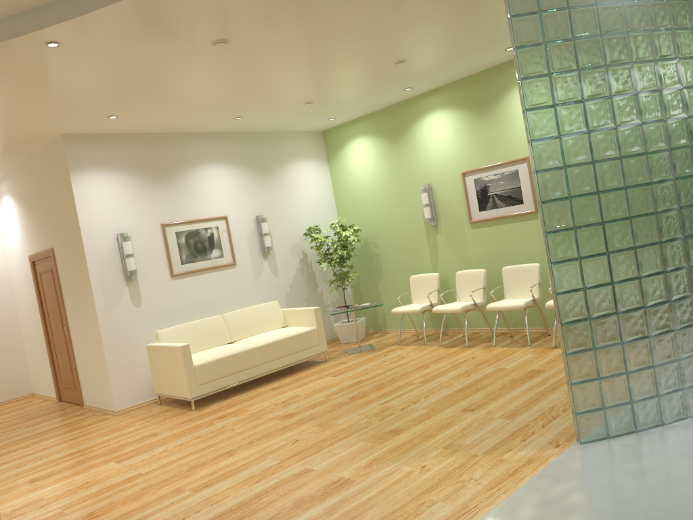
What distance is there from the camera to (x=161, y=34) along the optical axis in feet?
14.8

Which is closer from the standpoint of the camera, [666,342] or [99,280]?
[666,342]

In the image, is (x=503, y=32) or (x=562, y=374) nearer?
(x=562, y=374)

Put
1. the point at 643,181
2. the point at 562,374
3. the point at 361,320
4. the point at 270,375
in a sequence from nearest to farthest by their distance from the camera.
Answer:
the point at 643,181 → the point at 562,374 → the point at 270,375 → the point at 361,320

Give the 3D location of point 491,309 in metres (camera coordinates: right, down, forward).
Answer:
(1.72, 0.59, 7.09)

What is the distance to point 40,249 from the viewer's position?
8134mm

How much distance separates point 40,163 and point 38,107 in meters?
2.06

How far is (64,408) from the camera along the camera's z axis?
8.00 meters

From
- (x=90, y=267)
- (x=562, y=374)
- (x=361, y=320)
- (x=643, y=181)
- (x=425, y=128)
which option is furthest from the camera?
(x=361, y=320)

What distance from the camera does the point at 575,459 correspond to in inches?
146

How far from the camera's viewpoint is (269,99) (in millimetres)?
7062

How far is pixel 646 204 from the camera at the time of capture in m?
3.97

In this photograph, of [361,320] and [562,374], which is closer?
[562,374]

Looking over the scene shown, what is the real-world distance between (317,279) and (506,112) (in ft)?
12.5

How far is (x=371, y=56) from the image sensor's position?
607 centimetres

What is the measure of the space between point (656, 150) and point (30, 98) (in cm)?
523

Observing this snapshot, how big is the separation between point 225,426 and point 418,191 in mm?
4377

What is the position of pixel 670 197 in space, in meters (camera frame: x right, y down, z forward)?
(2.17, -0.42, 4.02)

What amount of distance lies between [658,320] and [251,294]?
570 cm

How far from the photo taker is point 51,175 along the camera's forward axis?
741 centimetres

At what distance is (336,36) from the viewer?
529 centimetres

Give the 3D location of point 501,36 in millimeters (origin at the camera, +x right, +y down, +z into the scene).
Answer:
(1604, -2303, 6199)

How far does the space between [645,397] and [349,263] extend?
244 inches
